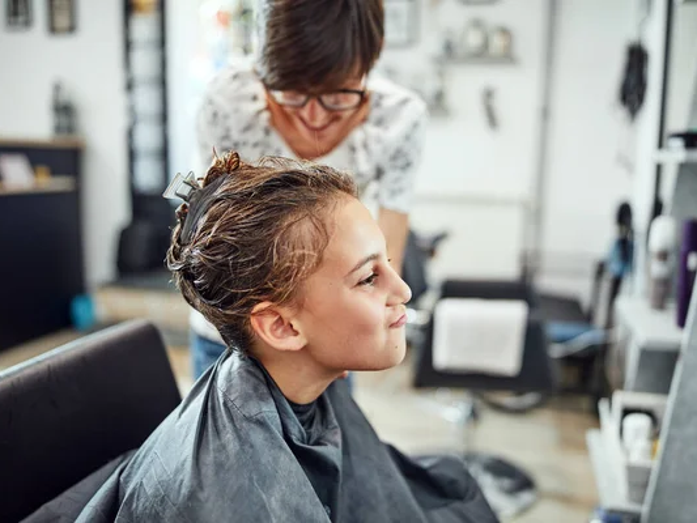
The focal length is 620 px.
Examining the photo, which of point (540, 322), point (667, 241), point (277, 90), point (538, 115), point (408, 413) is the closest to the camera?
point (277, 90)

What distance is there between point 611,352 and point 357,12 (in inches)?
98.2

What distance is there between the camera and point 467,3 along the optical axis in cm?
383

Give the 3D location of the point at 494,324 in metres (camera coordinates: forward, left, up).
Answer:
(2.24, -0.53, -0.23)

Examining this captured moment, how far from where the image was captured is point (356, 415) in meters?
1.06

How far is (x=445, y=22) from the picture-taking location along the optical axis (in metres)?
3.88

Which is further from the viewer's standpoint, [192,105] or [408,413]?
[192,105]

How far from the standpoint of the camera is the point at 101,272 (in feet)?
14.9

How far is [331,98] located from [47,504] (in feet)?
2.48

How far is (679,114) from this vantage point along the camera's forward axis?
1.85m

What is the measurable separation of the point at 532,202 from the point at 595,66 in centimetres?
89

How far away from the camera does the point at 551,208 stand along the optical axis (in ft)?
12.9

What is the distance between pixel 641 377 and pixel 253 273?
1293 mm

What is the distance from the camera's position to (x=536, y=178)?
12.9 ft

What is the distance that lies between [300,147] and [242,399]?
537 mm

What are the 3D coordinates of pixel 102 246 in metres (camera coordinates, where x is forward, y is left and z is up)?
(4.53, 1.77, 0.11)

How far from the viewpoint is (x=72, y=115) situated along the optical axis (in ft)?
14.6

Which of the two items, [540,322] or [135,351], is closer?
[135,351]

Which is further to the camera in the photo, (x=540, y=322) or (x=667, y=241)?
(x=540, y=322)

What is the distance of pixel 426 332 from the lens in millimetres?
2365

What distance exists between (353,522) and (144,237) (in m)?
3.61

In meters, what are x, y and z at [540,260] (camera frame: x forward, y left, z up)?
(4.00, -1.24, 0.00)

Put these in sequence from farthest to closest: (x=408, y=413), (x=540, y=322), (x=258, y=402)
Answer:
(x=408, y=413) → (x=540, y=322) → (x=258, y=402)
